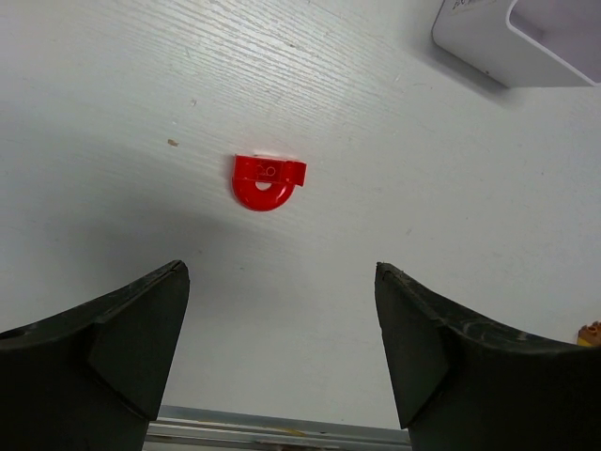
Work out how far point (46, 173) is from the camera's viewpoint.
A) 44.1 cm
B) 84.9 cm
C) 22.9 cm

C) 22.9 cm

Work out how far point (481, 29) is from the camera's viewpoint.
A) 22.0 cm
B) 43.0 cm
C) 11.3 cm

A) 22.0 cm

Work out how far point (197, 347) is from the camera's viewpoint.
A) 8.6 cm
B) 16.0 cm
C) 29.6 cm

C) 29.6 cm

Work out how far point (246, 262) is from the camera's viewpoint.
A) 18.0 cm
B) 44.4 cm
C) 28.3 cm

C) 28.3 cm

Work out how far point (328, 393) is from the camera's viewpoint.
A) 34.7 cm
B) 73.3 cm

A) 34.7 cm

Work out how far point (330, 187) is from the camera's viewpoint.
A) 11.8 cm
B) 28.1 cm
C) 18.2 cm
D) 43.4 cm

B) 28.1 cm

